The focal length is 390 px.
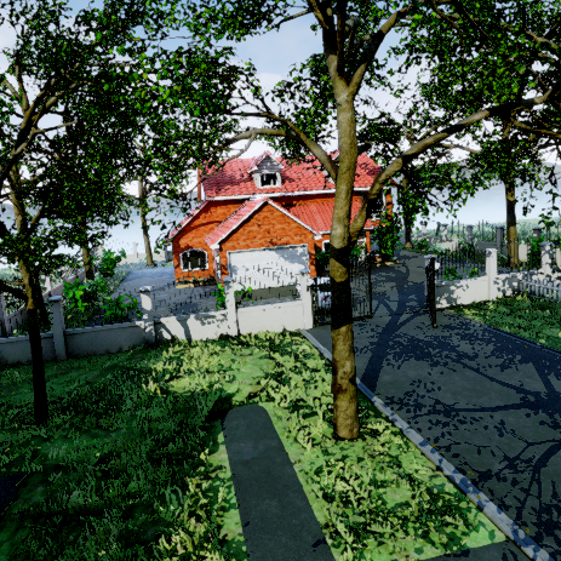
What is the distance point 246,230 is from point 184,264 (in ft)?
24.9

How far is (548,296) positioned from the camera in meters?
18.5

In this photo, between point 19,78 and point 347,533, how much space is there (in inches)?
876

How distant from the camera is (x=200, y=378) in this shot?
1187 cm

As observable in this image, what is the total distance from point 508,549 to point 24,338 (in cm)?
1545

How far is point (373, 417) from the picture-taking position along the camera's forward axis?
9.95 m

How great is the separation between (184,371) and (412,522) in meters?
8.07

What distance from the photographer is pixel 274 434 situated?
9.35 metres

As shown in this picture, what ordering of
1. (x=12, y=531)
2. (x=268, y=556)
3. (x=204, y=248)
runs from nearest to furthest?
(x=268, y=556), (x=12, y=531), (x=204, y=248)

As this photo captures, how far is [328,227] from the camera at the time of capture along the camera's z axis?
94.3ft

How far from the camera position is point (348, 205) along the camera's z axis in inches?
324

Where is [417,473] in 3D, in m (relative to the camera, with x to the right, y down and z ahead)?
(2.67, 3.74, 7.97)

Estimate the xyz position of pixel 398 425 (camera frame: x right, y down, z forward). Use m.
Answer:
(2.77, 3.41, 9.54)

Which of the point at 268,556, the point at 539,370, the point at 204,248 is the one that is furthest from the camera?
the point at 204,248

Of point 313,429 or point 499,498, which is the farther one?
point 313,429

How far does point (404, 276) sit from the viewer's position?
1052 inches

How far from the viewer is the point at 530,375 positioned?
38.5ft

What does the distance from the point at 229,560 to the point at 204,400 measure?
4.66m

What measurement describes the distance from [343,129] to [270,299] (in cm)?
1536

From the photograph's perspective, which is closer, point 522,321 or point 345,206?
point 345,206

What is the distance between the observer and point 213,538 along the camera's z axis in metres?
6.54

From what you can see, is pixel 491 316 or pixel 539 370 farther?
pixel 491 316

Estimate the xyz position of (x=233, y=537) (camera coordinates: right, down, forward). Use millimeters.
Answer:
(-777, 4137, 6562)
